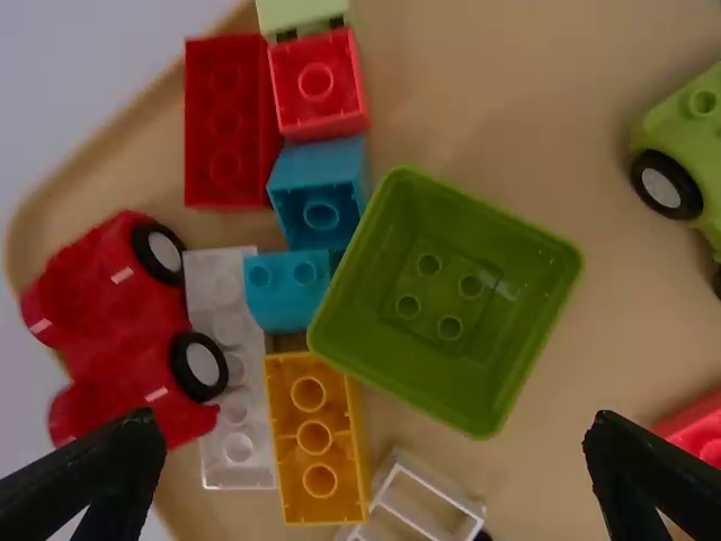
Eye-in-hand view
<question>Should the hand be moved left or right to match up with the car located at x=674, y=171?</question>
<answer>right</answer>
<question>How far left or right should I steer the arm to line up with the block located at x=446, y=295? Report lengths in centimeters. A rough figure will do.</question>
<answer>right 3 centimeters</answer>
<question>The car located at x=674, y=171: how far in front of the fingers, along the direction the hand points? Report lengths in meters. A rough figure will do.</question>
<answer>0.07 meters</answer>
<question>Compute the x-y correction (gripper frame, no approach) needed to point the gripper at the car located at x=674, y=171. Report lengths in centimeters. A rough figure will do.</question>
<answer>right 10 centimeters and up 4 centimeters</answer>
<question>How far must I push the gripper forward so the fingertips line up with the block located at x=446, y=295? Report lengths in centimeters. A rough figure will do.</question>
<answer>7 centimeters</answer>
